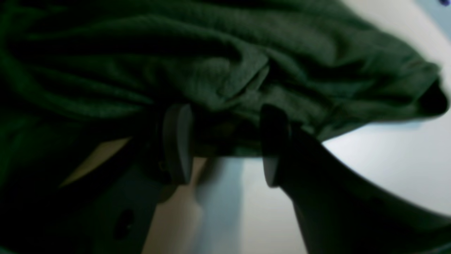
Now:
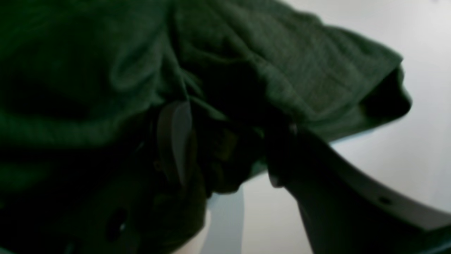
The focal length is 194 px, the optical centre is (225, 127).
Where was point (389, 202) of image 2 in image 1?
on the gripper
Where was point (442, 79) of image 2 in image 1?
out of view
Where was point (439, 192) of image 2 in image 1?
out of view
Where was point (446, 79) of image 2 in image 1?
out of view
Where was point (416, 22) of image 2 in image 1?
out of view
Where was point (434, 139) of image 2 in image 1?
out of view
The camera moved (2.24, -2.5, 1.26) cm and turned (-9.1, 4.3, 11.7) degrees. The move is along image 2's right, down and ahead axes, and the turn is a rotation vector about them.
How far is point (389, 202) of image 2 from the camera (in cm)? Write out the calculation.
In image 1: it moves with the camera, so can't triangulate
Depth by eye ≈ 5.0 cm
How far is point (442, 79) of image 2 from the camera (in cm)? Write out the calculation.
In image 1: out of view, so can't triangulate
Depth by eye ≈ 22.7 cm
